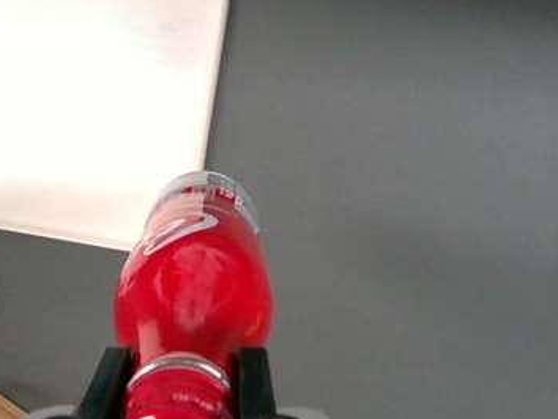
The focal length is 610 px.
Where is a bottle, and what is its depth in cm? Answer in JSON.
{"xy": [194, 300], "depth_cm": 16.3}
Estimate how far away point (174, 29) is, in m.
0.546
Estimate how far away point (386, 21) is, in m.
0.534
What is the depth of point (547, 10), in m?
0.525
